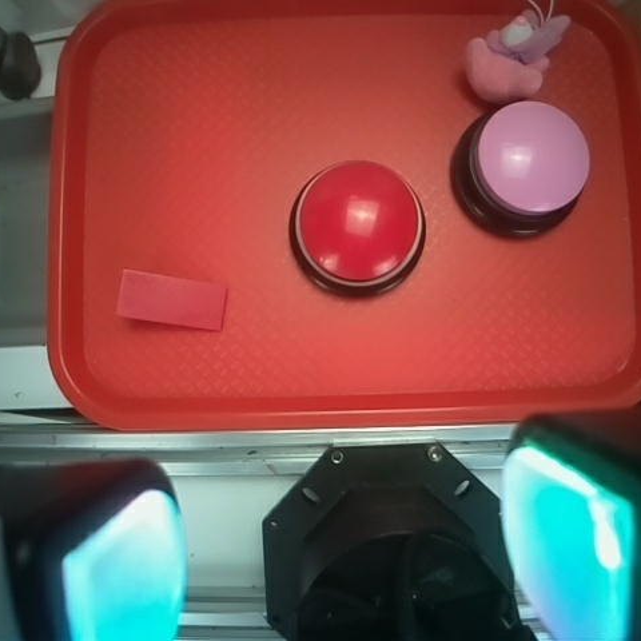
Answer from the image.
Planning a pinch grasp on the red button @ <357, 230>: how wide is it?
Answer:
Just about 80 millimetres.
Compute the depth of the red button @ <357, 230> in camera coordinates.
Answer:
Somewhere near 262 millimetres.
